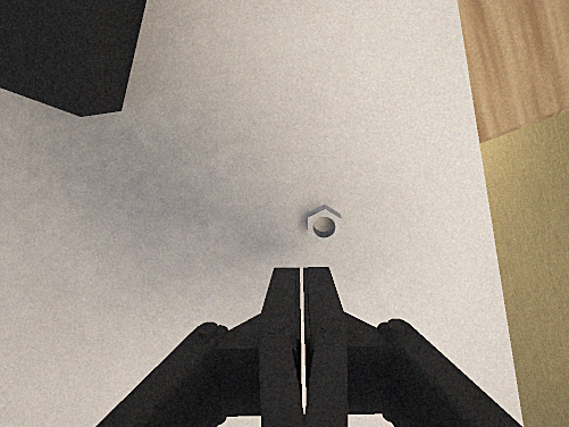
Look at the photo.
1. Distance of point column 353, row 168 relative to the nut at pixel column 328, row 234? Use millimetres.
28 mm
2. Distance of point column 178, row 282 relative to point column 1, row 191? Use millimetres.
80 mm
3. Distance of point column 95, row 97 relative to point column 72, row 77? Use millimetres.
10 mm
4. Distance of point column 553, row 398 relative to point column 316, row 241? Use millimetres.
1395 mm
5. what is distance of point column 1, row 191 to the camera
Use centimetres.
16.7 cm
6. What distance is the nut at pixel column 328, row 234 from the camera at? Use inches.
6.2 in
